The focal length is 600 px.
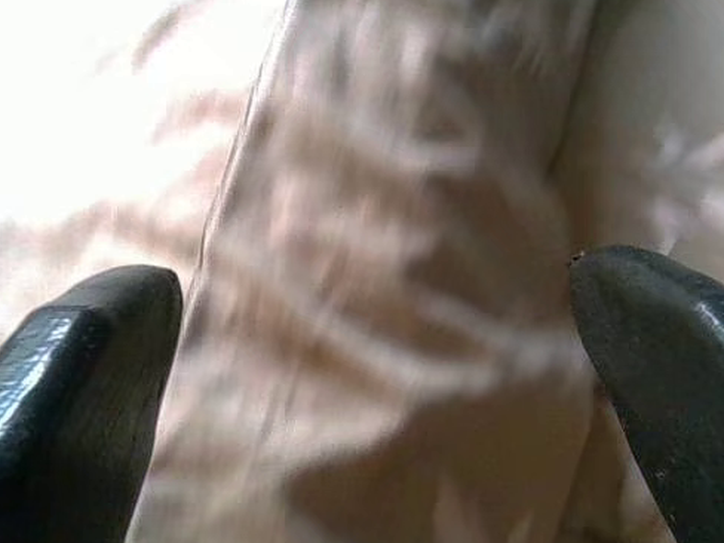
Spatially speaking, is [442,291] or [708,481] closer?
[708,481]

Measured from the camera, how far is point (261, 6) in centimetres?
19.2

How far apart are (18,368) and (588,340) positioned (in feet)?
0.272

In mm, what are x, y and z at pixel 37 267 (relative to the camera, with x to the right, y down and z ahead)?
(-91, -1, 170)

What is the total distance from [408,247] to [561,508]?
10.5 cm

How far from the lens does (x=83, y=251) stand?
166mm

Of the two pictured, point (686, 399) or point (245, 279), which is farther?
point (245, 279)

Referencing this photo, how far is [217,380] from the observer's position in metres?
0.135

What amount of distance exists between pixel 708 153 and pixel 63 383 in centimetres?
28.9

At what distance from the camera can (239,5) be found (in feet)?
0.645

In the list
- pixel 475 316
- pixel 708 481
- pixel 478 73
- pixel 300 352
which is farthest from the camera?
pixel 478 73

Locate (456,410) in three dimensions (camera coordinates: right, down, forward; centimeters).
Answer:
(2.3, 3.5, 14.7)

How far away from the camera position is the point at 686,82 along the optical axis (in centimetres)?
29.2

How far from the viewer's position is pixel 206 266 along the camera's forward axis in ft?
0.487

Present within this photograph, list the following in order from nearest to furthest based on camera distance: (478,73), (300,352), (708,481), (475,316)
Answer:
(708,481)
(300,352)
(475,316)
(478,73)

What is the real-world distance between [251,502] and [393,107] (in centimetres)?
10.9

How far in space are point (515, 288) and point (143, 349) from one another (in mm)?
123

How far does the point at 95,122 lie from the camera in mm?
195

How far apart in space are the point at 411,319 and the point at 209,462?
0.190 feet

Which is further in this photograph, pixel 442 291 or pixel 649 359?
pixel 442 291

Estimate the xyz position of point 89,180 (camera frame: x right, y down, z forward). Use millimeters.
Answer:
(-81, -27, 181)

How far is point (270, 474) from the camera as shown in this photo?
12.6 cm

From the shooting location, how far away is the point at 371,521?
0.130 metres
